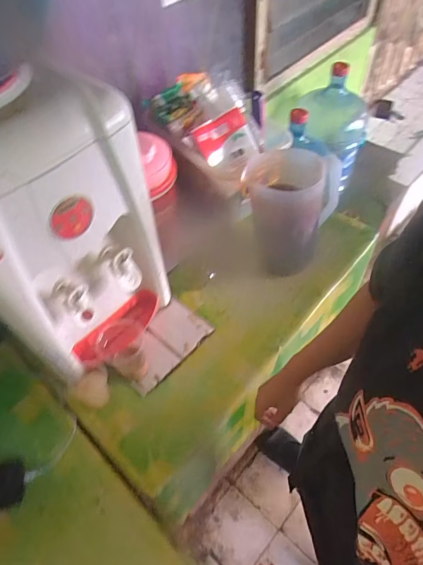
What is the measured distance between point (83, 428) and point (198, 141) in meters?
0.666

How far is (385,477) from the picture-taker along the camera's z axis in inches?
10.39

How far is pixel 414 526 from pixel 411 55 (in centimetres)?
227.5

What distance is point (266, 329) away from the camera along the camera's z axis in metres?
0.816

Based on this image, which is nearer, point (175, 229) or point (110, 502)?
point (110, 502)

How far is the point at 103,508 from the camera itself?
61.3 centimetres

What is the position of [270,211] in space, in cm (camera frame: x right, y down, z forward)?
(13.4, -16.1, 86.4)

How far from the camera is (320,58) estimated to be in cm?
137.1

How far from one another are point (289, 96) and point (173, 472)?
4.243 feet

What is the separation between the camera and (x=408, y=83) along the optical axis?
6.461 ft

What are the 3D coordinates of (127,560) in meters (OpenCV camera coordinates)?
(-0.135, 0.445, 0.579)

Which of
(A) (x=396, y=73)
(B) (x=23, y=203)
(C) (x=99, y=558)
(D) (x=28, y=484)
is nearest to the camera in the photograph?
(B) (x=23, y=203)

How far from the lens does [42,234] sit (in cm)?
50.5

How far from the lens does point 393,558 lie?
0.892 feet

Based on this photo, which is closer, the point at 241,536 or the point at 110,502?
the point at 110,502

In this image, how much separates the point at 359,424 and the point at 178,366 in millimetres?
531

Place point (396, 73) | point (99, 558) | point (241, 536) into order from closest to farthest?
point (99, 558), point (241, 536), point (396, 73)

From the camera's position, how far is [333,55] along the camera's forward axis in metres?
1.440

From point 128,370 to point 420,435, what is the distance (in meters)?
0.590

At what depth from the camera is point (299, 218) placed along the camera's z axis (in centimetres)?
88.0

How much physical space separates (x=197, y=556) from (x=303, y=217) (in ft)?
3.555

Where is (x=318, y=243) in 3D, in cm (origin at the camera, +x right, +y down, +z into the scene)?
(27.1, -9.7, 95.8)
